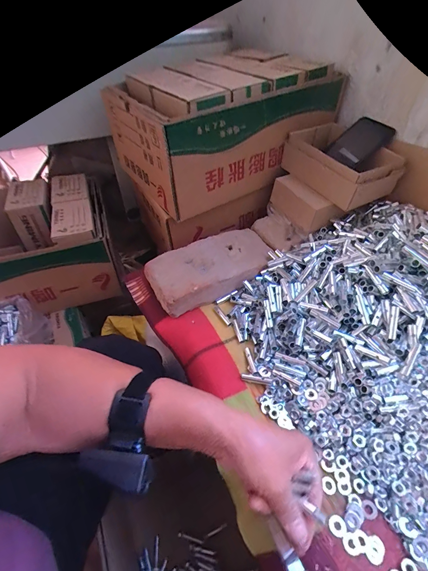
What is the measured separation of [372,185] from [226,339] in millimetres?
362

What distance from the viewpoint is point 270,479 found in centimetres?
25.1

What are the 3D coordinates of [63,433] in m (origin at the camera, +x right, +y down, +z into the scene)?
(-0.155, 0.152, 0.291)

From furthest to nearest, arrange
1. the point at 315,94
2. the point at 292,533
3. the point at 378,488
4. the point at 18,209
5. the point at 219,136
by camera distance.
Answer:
the point at 18,209, the point at 315,94, the point at 219,136, the point at 378,488, the point at 292,533

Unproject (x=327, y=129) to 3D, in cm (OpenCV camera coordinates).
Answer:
(23.5, -32.2, 58.3)

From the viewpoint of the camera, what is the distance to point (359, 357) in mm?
387

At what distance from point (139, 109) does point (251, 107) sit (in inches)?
7.05

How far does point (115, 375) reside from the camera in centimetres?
30.4

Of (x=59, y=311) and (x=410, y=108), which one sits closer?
(x=410, y=108)

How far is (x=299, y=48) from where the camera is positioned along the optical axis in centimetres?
60.6

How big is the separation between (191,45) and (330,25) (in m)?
0.296

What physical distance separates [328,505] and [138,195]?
2.613ft

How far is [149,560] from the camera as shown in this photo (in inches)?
23.93

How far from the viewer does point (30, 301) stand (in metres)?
0.618

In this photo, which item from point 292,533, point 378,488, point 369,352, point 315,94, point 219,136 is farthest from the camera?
point 315,94

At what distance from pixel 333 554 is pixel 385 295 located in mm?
307

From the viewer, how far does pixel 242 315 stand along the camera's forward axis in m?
0.486

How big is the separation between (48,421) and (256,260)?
0.388m

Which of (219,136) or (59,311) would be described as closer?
(219,136)

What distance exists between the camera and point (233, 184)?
0.550 m

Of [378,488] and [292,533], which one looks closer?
[292,533]

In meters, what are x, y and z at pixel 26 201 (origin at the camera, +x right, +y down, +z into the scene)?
(-0.427, -0.191, 0.642)

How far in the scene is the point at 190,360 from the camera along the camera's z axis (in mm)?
447
